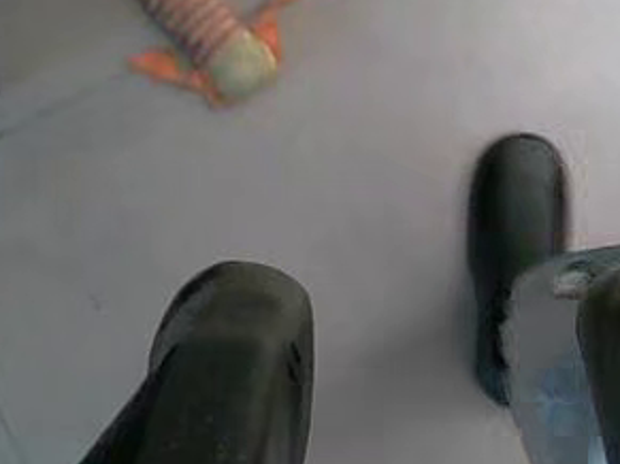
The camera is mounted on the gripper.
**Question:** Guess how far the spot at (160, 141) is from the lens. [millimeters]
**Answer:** 630 mm.

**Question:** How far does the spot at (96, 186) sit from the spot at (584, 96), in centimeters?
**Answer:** 35.1 cm.

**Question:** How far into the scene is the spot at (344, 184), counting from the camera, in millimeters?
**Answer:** 616 mm.

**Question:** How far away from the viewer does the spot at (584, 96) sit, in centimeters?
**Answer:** 59.0 cm.

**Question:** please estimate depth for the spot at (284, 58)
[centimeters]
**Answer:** 61.1 cm.

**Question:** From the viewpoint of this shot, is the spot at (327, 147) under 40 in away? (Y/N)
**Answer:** Y.

